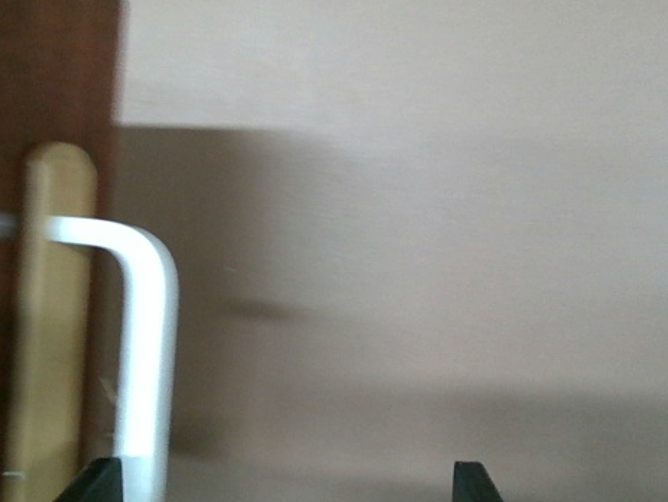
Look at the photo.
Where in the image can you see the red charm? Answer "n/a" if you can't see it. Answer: n/a
How far does the camera sit from the white handle located at (x=140, y=372)? Use cm. Digits only. Answer "n/a" if you can't see it. Answer: 14.9
